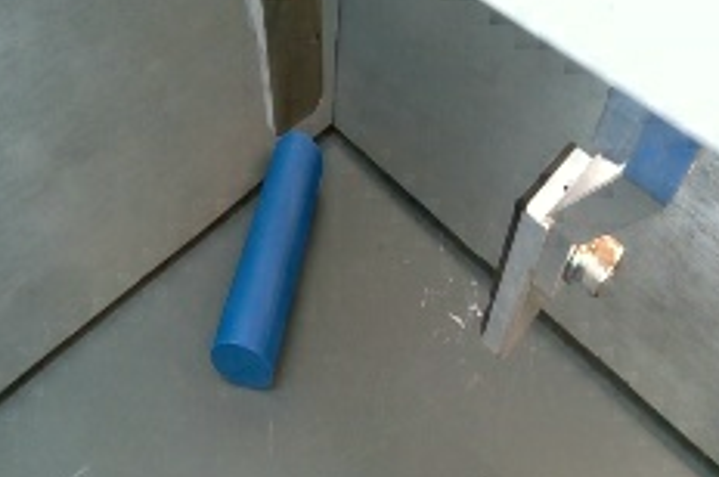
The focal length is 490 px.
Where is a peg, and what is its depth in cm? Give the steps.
Location: (268, 264)
Edges: (242, 252), (302, 267)
Size in pixels = sqrt((302 - 242)^2 + (267 - 252)^2) = 62 px
Physical size: about 4.2 cm
Distance = focal length * physical size / size in pixels = 490 * 4.2 / 62 = 33.2 cm
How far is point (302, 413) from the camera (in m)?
0.312
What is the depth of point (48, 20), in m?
0.314
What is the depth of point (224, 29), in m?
0.375
